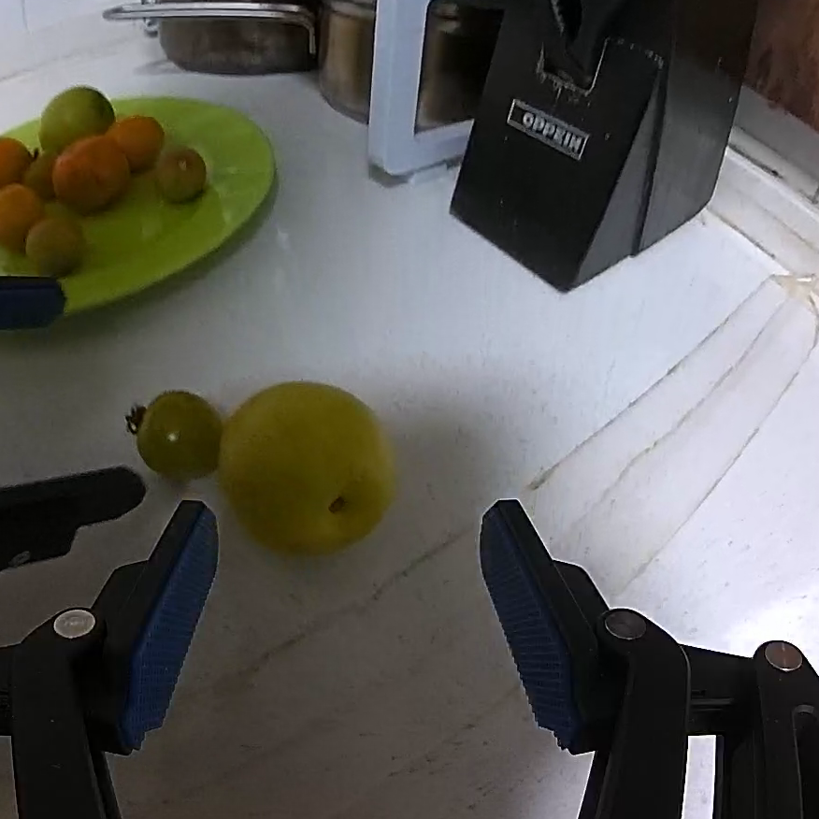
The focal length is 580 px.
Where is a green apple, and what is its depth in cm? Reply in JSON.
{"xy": [306, 470], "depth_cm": 14.3}
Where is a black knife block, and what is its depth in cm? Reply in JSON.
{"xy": [586, 162], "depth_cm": 22.1}
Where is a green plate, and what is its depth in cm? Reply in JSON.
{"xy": [145, 237], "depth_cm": 26.6}
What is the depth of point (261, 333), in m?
0.235
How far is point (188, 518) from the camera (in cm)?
10.9
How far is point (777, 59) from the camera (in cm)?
23.2
